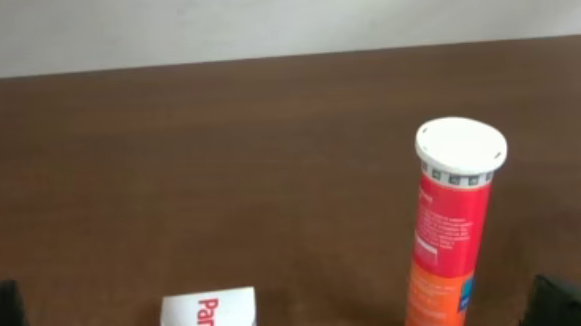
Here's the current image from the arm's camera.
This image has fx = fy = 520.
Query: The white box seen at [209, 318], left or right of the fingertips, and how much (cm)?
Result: 3.5 centimetres left
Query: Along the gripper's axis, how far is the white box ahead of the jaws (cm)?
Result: Around 12.1 centimetres
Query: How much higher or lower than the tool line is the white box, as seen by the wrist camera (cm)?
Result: 13.3 centimetres down
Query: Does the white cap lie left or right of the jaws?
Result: Right
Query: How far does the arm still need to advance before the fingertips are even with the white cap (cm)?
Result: Around 10.5 centimetres
